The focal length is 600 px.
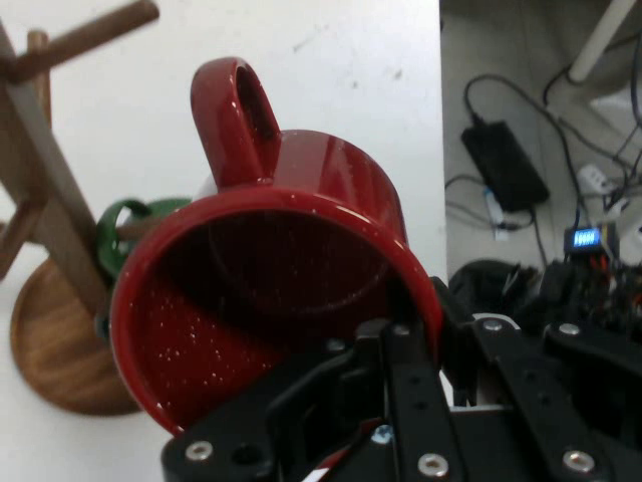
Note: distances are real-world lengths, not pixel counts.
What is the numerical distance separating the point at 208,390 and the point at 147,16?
0.413 ft

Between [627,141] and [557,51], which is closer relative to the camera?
[627,141]

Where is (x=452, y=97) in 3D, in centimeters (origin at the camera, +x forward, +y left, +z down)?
(125.3, -27.0, -29.3)

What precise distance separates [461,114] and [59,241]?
3.449ft

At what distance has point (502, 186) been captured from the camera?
44.85 inches

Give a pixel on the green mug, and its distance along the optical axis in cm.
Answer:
(107, 239), 32.0 cm

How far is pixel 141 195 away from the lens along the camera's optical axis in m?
0.498

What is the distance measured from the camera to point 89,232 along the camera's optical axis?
31.8cm

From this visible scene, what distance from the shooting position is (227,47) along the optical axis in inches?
22.91

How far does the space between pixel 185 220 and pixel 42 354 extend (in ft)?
1.023

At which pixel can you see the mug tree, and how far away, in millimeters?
(45, 192), 267 millimeters

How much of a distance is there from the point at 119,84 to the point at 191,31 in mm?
92

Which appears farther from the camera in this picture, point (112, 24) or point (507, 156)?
point (507, 156)

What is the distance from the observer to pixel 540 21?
4.559 ft

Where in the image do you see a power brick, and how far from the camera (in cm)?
(507, 165), 115.8 cm

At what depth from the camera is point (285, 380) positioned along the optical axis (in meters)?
0.130

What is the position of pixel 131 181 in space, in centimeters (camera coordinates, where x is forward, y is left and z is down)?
(50.2, 15.6, -4.9)

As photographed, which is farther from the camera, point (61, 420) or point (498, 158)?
point (498, 158)

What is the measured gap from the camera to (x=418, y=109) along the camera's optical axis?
0.575 m

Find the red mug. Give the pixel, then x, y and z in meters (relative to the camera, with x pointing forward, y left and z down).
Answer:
(280,291), at (0.233, 0.016, 0.020)

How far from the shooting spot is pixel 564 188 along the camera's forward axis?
1181mm
